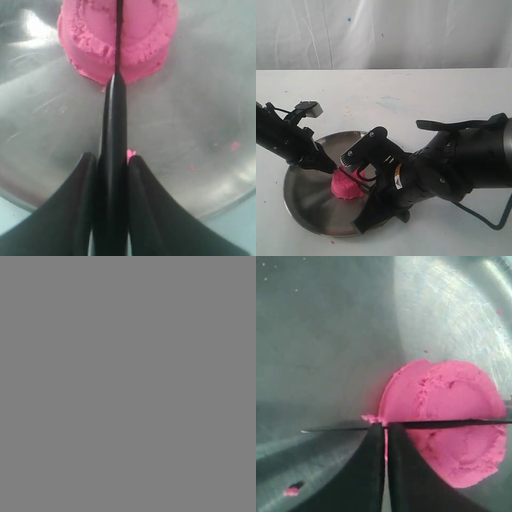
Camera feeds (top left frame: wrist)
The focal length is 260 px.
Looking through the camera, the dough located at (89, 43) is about 5.3 in away.
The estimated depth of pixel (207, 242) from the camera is 2.7 in.
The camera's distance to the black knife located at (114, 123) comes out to 5.2 in.
